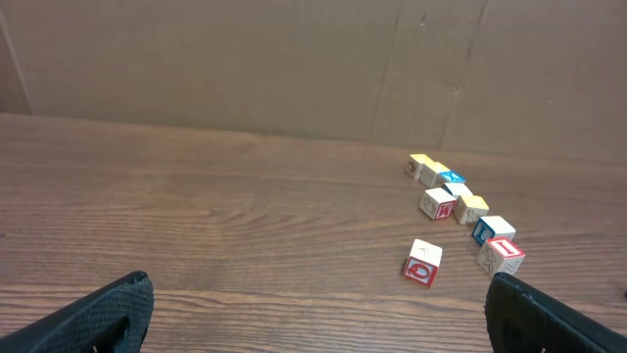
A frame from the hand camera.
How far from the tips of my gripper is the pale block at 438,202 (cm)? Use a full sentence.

The distance separating the pale block at 438,202 from the fingertips is 35.8 cm.

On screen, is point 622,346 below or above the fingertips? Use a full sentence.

In the image, point 622,346 is below the fingertips.

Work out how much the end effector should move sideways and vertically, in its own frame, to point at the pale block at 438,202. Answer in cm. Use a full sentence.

The in-plane displacement from the gripper axis to the pale block at 438,202 amounts to 16.1 cm right and 14.0 cm down.

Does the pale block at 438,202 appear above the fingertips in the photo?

Yes.

